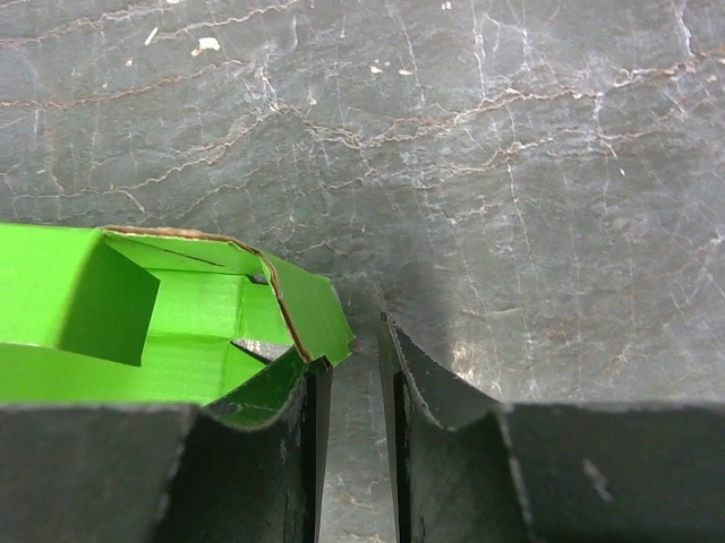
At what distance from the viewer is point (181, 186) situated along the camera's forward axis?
0.163 metres

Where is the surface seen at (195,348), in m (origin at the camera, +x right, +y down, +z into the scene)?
(-0.058, 0.027, 0.155)

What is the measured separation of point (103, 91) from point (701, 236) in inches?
8.70

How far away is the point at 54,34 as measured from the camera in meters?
0.171

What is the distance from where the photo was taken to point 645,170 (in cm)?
14.9

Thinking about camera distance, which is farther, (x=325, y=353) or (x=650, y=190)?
(x=650, y=190)

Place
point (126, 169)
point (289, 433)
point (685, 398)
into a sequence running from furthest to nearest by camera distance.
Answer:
point (126, 169) > point (685, 398) > point (289, 433)

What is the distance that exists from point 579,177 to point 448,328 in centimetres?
6.9

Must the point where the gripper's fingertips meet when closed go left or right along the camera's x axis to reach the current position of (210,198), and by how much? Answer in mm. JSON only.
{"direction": "left", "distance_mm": 53}

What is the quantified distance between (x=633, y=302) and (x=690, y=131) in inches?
2.42

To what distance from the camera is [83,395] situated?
15.6cm

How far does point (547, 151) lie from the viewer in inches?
5.99

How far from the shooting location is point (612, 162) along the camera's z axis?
0.492ft

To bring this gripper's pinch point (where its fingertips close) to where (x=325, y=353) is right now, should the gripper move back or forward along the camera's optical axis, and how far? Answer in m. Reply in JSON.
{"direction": "back", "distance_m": 0.029}

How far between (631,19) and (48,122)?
0.217 m

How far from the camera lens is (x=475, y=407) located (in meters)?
0.075

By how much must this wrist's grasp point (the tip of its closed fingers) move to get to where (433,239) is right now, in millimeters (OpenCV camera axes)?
(27, -30, 4)

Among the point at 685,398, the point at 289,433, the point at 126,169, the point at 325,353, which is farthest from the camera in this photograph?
the point at 126,169

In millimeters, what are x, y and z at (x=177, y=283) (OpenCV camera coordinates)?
(-64, 4, 154)

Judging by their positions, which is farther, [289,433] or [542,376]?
[542,376]

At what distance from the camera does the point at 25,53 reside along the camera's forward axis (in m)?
0.171

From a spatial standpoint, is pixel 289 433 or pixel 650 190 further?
pixel 650 190

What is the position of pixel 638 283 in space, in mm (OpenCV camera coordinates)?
(93, 4, 147)

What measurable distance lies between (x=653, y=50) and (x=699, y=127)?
31 mm

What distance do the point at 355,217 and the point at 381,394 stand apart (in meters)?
0.062

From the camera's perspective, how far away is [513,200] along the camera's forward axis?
0.152 metres

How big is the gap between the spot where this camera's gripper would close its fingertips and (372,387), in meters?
0.023
